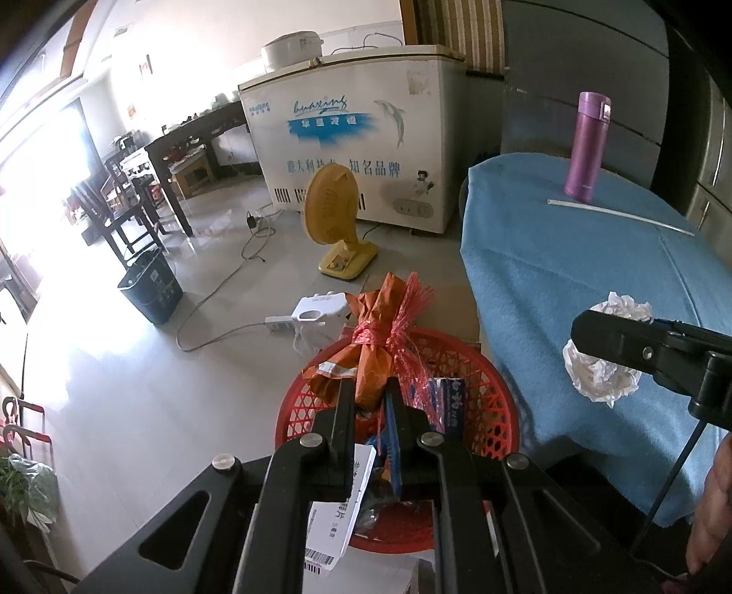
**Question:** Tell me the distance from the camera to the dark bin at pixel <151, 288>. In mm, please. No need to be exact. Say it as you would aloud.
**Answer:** One thousand forty-two millimetres

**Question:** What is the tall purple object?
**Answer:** A bottle or thermos

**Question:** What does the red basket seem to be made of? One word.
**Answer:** Plastic

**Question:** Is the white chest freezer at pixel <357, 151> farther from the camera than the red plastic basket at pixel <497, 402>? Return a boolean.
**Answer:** True

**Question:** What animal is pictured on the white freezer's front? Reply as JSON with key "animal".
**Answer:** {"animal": "dolphin"}

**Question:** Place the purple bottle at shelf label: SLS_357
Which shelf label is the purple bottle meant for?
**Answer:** SLS_357

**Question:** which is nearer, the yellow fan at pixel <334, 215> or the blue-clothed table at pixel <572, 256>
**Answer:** The blue-clothed table

